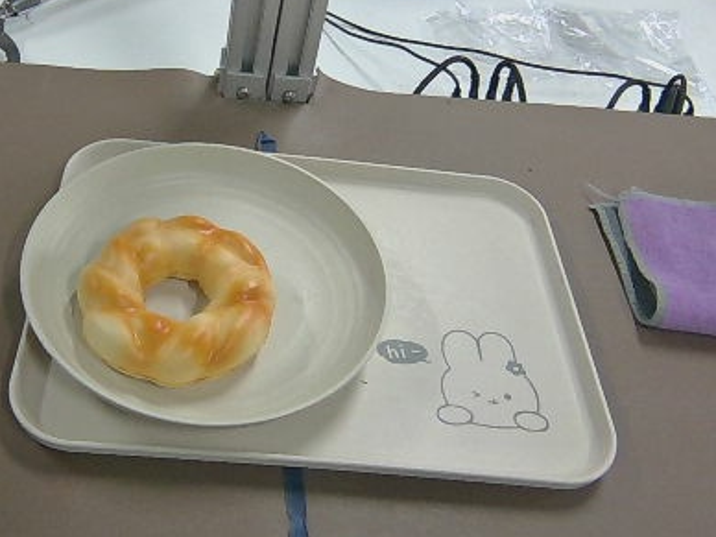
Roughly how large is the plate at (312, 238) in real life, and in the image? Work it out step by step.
Real size ≈ 19.5 cm
Opposite edges: (21, 285), (384, 285)
Size in pixels = 384 - 21 = 363 px
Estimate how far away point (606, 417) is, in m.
0.449
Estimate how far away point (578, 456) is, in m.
0.441
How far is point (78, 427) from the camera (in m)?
0.415
